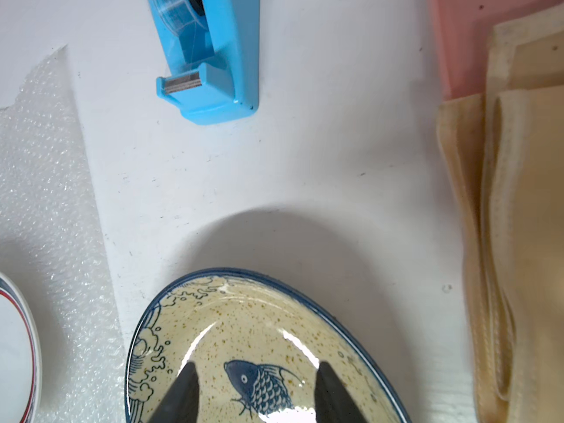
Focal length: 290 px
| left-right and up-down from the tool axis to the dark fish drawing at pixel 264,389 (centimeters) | right by 0.5 and down by 8.2 |
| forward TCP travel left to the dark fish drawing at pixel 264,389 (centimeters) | 5.1 |
